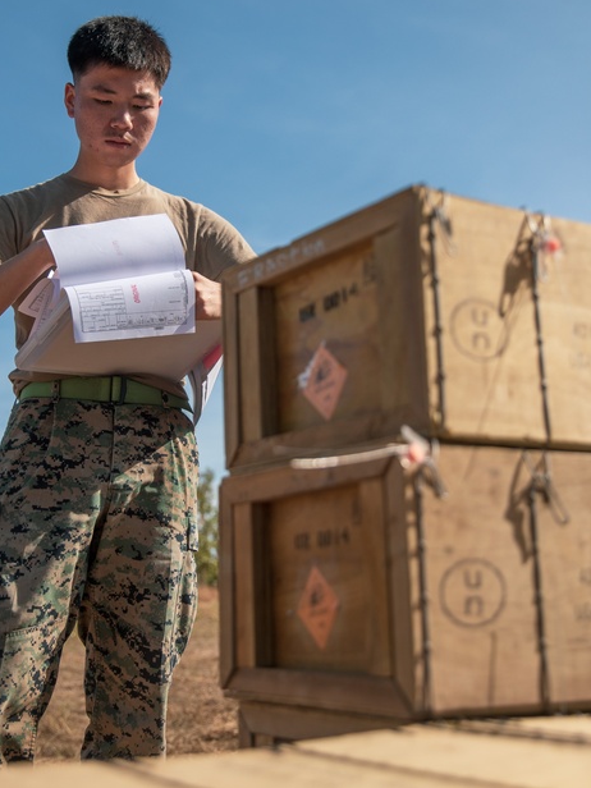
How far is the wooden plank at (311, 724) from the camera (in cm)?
215.2
